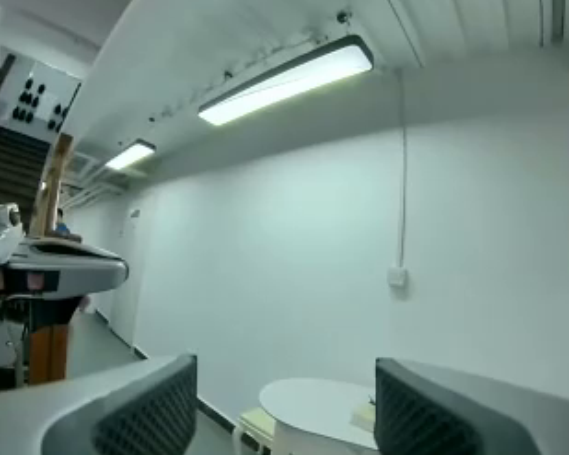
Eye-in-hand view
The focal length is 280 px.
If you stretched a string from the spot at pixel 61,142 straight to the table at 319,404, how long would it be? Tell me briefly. roughly 341 cm
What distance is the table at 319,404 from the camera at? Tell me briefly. I'd estimate 108 cm.
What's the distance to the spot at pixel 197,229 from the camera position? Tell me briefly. It's roughly 264 cm from the lens.
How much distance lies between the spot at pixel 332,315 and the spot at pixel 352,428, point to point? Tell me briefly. The distance is about 71 cm.
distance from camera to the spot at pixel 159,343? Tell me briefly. 266 cm from the camera.
